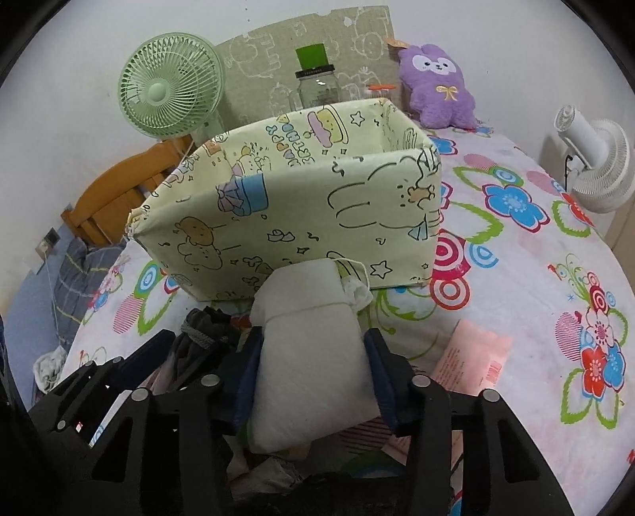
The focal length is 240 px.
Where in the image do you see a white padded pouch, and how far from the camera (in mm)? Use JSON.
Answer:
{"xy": [310, 357], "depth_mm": 97}

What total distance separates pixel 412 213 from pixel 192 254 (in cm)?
13.3

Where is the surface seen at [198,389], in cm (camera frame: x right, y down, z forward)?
(-3.9, 3.9, 6.9)

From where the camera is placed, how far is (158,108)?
0.282m

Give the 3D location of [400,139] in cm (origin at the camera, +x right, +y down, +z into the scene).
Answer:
(5.4, -8.6, 13.4)

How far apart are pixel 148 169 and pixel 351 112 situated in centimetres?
68.6

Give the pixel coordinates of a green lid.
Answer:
[312,57]

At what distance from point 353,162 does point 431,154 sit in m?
0.036

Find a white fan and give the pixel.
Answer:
[595, 159]

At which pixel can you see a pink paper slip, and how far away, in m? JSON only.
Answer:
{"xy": [472, 357], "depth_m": 0.110}

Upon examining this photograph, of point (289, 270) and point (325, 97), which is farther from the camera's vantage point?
point (325, 97)

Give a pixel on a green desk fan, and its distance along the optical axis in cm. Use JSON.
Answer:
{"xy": [171, 99], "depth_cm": 27.7}

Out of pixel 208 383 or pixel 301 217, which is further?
pixel 301 217

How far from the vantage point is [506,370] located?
104 millimetres

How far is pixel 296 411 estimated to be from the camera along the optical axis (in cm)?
8.5

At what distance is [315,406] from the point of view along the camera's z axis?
87 mm

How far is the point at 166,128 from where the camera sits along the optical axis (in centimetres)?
32.4

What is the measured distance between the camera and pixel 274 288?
0.120m

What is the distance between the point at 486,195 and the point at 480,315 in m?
0.150

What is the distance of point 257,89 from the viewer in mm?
448

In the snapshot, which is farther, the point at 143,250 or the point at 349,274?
the point at 143,250

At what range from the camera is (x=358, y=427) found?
11.1cm

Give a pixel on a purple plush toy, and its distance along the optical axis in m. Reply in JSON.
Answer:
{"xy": [437, 83], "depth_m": 0.303}
